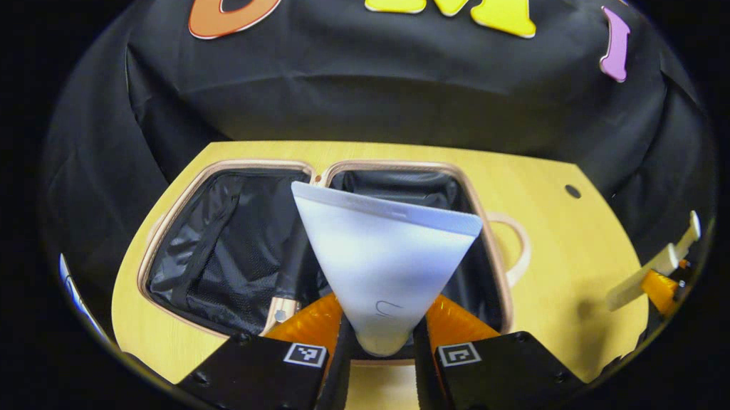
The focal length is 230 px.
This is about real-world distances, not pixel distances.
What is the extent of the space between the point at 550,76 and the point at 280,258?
561 mm

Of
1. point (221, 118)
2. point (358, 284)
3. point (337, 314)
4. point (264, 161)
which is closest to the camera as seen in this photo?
point (358, 284)

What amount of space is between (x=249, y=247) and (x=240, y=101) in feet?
1.140

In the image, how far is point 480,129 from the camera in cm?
39.1

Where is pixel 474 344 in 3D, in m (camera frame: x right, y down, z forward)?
(0.039, 0.061, 0.062)

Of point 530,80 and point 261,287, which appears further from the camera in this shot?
point 530,80

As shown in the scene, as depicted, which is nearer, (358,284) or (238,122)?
(358,284)

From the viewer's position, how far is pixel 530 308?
8.75 inches

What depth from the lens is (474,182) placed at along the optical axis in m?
0.389

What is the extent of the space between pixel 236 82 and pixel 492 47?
490mm

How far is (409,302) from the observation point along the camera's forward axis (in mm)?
84

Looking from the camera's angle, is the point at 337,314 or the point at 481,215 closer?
the point at 337,314

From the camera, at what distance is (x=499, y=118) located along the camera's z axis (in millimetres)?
358

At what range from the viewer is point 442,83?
1.045 feet

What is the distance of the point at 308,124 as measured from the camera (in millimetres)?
418

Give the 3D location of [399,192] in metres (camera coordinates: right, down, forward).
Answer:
(0.055, -0.023, 0.362)

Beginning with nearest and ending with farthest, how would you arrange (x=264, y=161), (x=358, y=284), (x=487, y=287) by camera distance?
1. (x=358, y=284)
2. (x=487, y=287)
3. (x=264, y=161)

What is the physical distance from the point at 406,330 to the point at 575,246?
0.403 meters

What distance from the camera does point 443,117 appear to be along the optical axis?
0.379m

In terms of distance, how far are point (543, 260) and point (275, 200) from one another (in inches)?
16.68

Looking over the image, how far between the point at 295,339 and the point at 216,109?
533mm

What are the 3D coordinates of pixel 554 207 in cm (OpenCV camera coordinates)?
(38.1, 1.3, 34.0)

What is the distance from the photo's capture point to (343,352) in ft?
0.248
